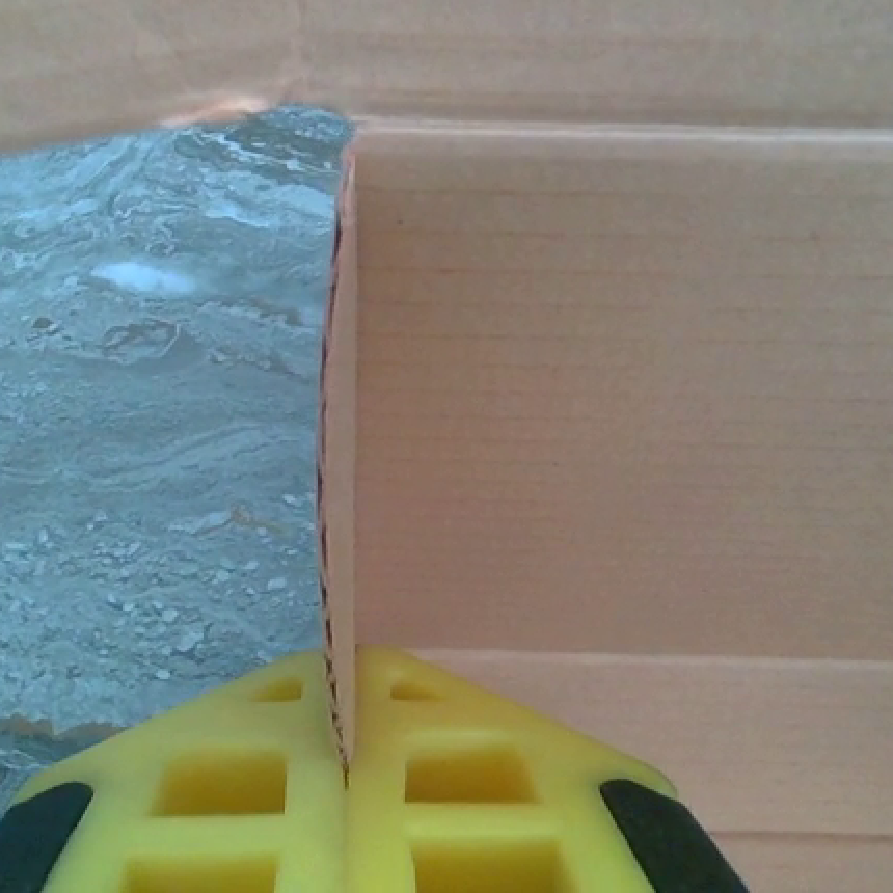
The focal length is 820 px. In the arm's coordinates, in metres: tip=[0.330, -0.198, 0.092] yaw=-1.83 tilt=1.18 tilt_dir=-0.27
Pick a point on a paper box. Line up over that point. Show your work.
Paper box: pixel (651, 374)
Spot straight below the gripper: (326, 860)
Error right in the picture: about 0.035 m
Error up in the picture: about 0.029 m
Picture right, in the arm's axes = (cos(yaw), sin(yaw)) = (cos(-1.83), sin(-1.83)) = (-0.256, -0.967)
Picture up, in the arm's axes = (-sin(yaw), cos(yaw)) = (0.967, -0.256)
Move = error right * picture right + error up * picture up = 0.035 * (-0.256, -0.967) + 0.029 * (0.967, -0.256) = (0.019, -0.041) m
Target = tip + move = (0.330, -0.198) + (0.019, -0.041) = (0.349, -0.239) m
Distance to move = sqrt(0.019^2 + (-0.041)^2) = 0.045 m
Lined up before moving (within 0.02 m)? 0.045 >= 0.02, so no
